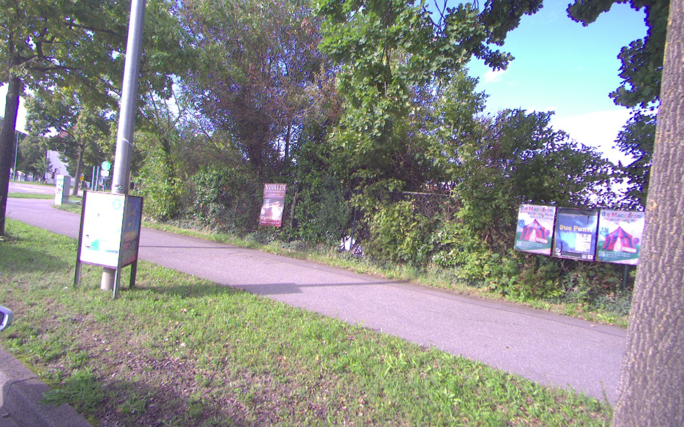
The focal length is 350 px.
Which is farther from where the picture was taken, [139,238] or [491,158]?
[491,158]

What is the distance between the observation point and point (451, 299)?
20.3 feet

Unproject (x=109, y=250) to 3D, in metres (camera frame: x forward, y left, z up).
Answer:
(4.31, 2.87, -0.33)

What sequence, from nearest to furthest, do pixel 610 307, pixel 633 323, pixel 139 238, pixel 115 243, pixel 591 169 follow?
1. pixel 115 243
2. pixel 139 238
3. pixel 633 323
4. pixel 610 307
5. pixel 591 169

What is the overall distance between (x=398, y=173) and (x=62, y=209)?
16.1 meters

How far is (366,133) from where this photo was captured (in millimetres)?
4110

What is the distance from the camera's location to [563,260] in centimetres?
652

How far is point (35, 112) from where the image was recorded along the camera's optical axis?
26147 millimetres

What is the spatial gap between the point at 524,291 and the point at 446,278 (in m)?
1.46

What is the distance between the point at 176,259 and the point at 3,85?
605 centimetres

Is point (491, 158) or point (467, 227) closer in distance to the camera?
point (467, 227)

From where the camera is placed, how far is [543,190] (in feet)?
23.4

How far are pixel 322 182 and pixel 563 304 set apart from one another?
19.5 feet

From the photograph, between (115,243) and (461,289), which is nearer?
(115,243)

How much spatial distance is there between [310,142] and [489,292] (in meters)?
5.66

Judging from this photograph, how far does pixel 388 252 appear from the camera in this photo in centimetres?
790

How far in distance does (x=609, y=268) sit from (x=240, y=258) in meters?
7.34

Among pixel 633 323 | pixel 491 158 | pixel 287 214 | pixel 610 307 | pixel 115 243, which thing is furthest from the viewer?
pixel 287 214

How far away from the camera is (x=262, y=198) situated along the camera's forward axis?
33.9 feet

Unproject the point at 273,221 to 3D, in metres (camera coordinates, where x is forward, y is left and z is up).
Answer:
(9.94, 2.00, 0.05)

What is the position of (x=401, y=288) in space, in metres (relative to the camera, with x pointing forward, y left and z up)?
(6.57, -1.08, -1.18)

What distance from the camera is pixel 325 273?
24.2 feet

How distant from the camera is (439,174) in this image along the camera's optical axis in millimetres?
8054
